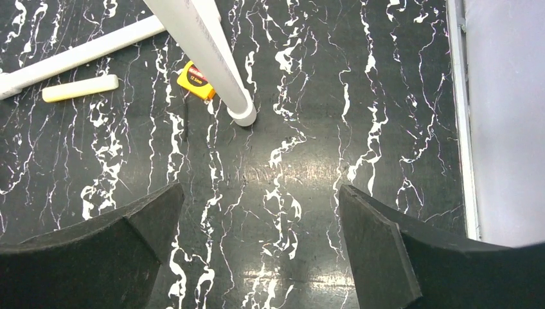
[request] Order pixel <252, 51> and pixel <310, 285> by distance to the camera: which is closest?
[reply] Pixel <310, 285>, it seems.
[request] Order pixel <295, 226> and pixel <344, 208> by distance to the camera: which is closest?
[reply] Pixel <344, 208>, it seems.
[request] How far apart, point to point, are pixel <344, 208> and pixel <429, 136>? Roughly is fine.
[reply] approx 31 centimeters
